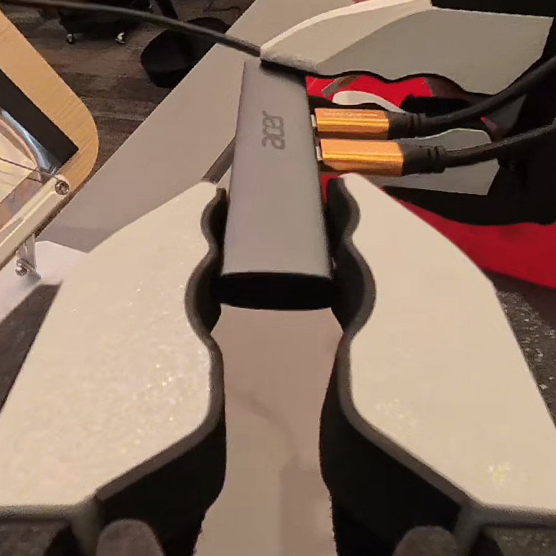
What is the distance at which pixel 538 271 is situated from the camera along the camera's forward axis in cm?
43.3

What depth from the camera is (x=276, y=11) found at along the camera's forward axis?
2.789ft

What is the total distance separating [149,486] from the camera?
69mm

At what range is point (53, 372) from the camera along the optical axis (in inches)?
3.16

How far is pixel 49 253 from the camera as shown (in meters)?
0.64
